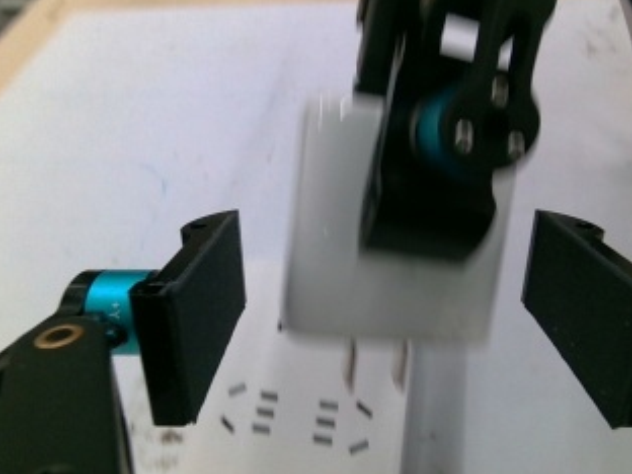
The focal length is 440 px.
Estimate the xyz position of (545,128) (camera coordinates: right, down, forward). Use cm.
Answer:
(14.3, -6.8, 26.3)

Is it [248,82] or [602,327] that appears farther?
[248,82]

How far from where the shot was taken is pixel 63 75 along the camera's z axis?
39.3cm

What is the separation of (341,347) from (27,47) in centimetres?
43.4

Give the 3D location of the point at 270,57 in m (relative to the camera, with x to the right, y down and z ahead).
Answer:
(-0.036, -0.143, 0.353)

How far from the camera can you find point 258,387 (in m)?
0.18

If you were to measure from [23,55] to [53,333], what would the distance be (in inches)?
17.82

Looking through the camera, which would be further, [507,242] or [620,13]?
[620,13]

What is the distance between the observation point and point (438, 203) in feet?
0.41

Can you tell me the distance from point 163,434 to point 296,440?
3.01 inches

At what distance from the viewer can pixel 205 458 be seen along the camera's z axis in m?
0.17

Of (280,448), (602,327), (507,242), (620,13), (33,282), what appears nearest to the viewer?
(602,327)

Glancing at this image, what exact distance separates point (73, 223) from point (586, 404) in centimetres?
30.6

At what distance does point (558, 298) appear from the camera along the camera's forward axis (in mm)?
105

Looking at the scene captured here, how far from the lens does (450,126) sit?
115mm

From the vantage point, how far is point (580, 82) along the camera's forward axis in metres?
0.28

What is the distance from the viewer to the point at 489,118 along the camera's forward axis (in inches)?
4.59

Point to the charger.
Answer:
[331, 244]
